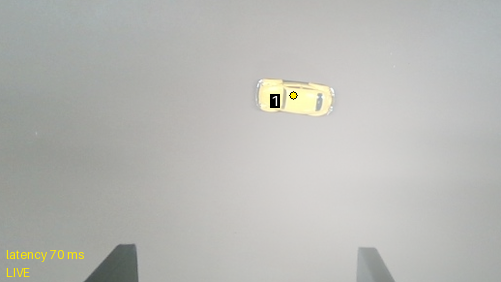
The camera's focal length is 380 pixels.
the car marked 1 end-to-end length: 111 mm
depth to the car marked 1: 522 mm
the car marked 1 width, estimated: 44 mm
